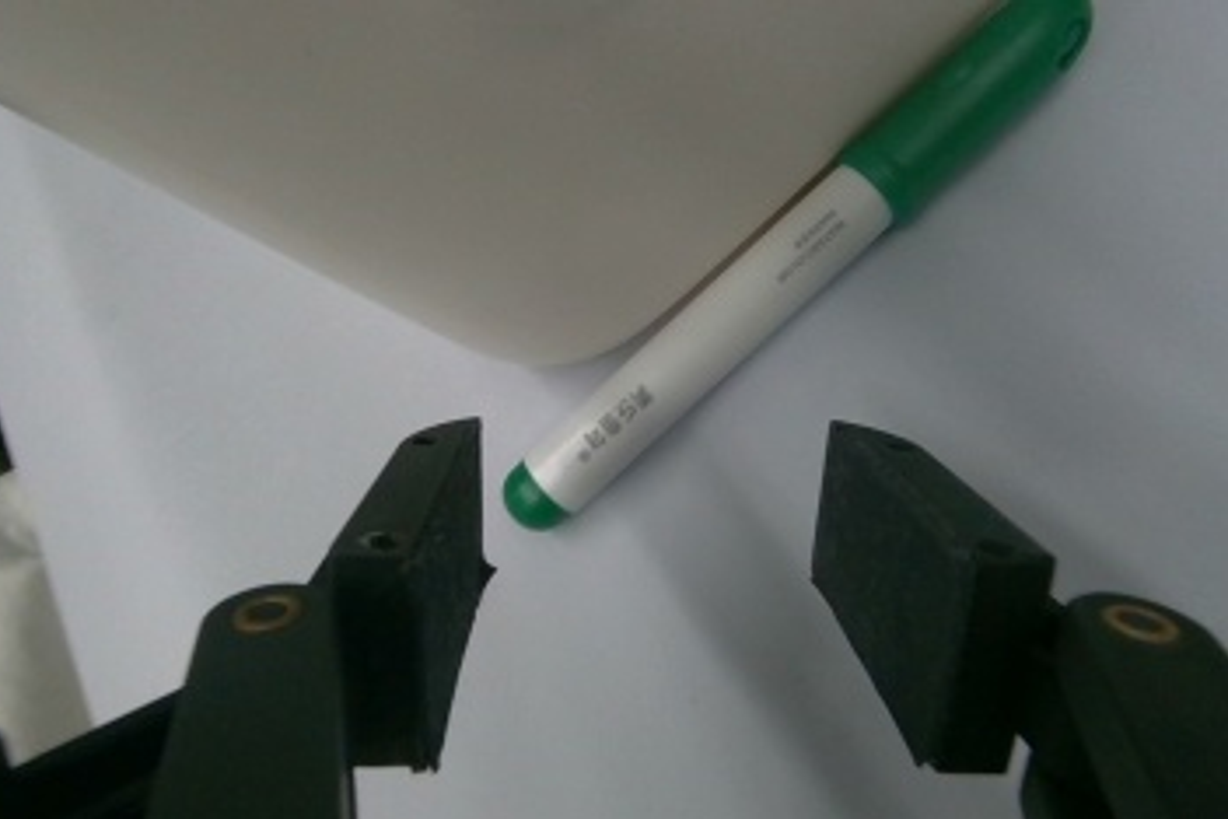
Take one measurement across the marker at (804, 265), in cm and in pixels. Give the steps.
Actual size: about 1.4 cm
Edges: (772, 229), (824, 286)
Size in pixels = sqrt((824 - 772)^2 + (286 - 229)^2) = 77 px
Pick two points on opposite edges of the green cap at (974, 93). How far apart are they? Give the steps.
Actual size: about 1.6 cm
Edges: (943, 59), (1004, 127)
Size in pixels = sqrt((1004 - 943)^2 + (127 - 59)^2) = 91 px
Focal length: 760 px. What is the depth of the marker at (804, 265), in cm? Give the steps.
Distance = focal length * actual size / size in pixels = 760 * 1.4 / 77 = 13.8 cm
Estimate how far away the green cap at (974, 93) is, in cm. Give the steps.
Distance = focal length * actual size / size in pixels = 760 * 1.6 / 91 = 13.4 cm
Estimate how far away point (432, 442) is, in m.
0.100
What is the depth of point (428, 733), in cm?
7.6
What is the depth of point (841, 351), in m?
0.142
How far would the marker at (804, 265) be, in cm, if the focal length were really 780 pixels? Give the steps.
Distance = focal length * actual size / size in pixels = 780 * 1.4 / 77 = 14.2 cm
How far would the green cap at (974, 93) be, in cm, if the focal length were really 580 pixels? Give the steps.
Distance = focal length * actual size / size in pixels = 580 * 1.6 / 91 = 10.2 cm
